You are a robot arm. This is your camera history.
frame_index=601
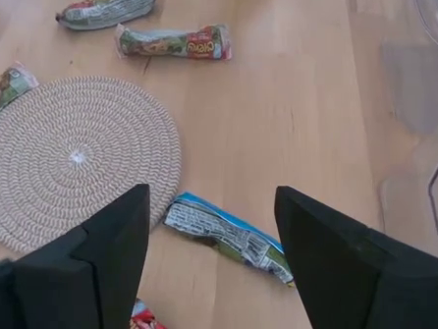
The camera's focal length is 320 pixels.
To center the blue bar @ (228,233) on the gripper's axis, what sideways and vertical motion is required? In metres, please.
right 0.025 and down 0.096
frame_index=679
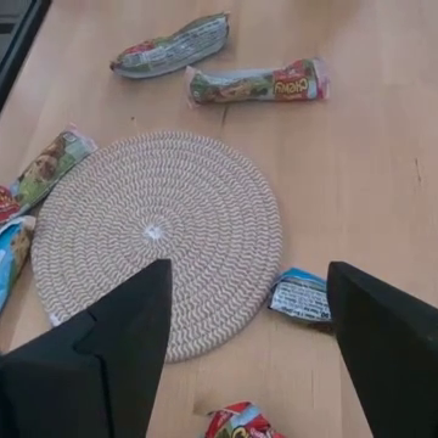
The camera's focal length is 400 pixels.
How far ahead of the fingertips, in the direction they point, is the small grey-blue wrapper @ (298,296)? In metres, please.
0.133
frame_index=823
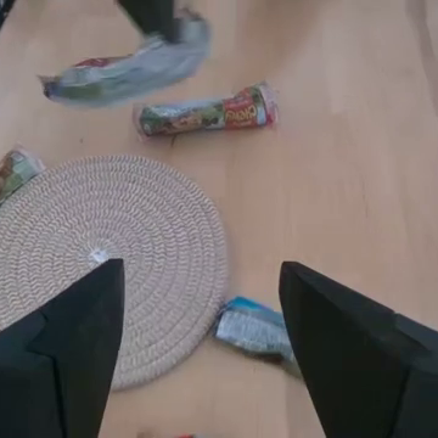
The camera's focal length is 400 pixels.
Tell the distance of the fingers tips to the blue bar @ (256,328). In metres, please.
0.166
